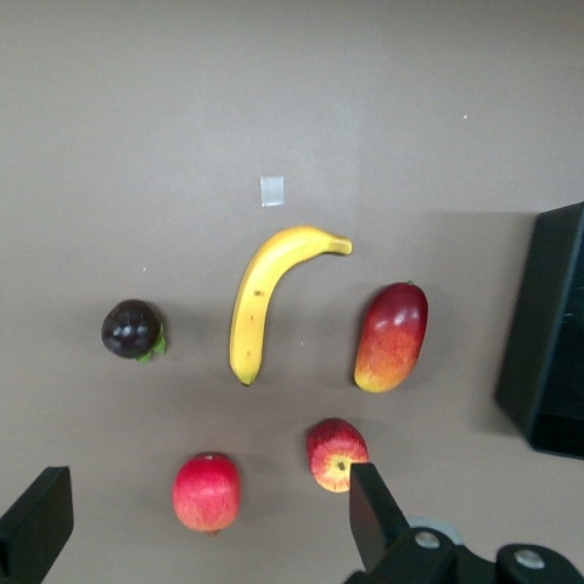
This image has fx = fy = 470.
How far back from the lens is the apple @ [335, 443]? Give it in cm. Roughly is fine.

48 cm

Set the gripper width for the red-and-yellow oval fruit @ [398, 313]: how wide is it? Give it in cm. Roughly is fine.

6 cm

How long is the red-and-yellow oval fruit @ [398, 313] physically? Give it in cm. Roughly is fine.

11 cm

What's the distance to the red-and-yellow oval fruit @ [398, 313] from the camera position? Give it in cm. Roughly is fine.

46 cm

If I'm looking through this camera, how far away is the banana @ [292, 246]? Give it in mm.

478 mm

